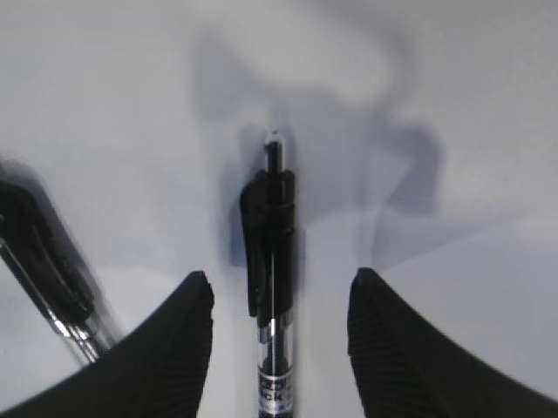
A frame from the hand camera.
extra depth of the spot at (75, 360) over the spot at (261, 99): 3.4 cm.
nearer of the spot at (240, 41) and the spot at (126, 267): The spot at (240, 41).
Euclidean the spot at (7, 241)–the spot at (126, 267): 3.4 cm.
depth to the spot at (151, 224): 13.3 cm.
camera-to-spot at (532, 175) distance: 12.4 cm.
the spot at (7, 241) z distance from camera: 12.7 cm.
